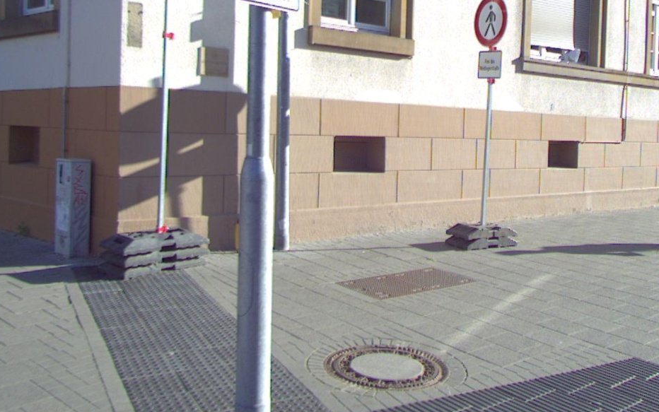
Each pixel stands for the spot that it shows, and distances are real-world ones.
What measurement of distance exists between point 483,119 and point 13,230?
240 inches

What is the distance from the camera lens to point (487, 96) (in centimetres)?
976

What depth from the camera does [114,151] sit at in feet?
22.2

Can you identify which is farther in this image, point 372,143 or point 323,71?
point 372,143

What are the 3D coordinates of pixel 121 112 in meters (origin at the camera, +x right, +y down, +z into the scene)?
(-1.94, -0.86, 6.65)

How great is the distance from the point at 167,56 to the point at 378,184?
3.31 m

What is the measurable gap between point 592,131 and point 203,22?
7.14 m

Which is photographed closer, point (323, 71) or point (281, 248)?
point (281, 248)

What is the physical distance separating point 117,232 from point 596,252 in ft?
16.4

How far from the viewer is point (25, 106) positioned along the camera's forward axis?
808cm

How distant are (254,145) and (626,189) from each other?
24.8 ft

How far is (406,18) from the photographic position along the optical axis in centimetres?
869

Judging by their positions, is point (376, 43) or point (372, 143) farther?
point (372, 143)

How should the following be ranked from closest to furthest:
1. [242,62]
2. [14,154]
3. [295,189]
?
[242,62] → [295,189] → [14,154]

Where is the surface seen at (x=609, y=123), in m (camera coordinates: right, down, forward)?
(4.80, -1.36, 11.68)

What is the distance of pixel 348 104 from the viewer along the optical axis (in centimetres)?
827

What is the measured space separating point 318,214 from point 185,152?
1.77 meters

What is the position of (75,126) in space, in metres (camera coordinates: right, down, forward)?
(-2.59, -0.80, 7.29)

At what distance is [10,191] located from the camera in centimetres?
839

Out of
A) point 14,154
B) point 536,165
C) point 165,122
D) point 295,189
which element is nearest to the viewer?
point 165,122

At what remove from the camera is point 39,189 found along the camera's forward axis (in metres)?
7.89

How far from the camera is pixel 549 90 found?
34.7 feet

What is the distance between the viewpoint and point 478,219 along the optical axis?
9779 millimetres
